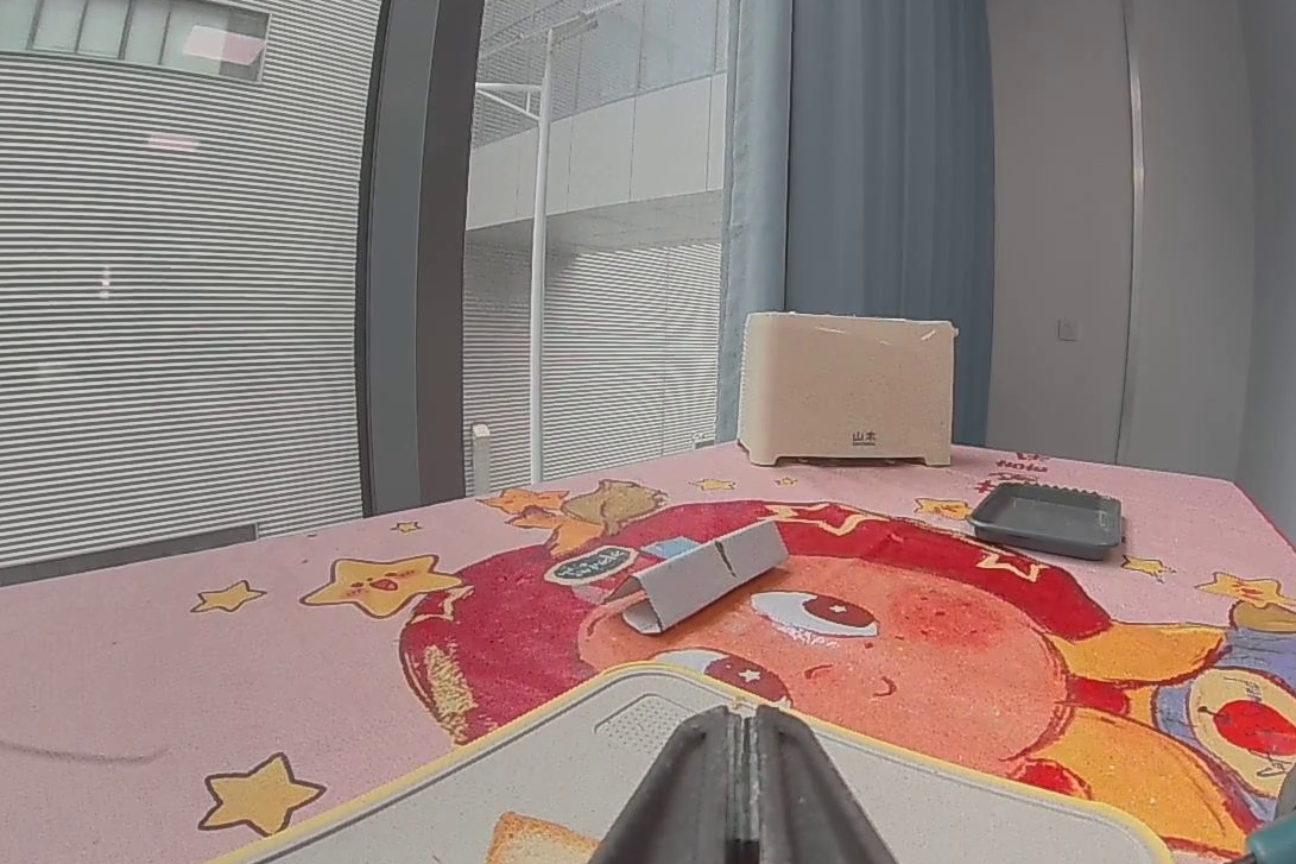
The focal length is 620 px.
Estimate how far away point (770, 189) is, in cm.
108.9
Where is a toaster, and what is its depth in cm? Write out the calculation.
Pixel: (829, 390)
Endpoints: (740, 387), (953, 394)
Apparent size = sqrt((953 - 740)^2 + (394 - 387)^2) = 213 px
True size ≈ 23.8 cm
Distance = focal length * true size / apparent size = 620 * 23.8 / 213 = 69.3 cm
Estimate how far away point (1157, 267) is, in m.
2.39
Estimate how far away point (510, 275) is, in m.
0.94
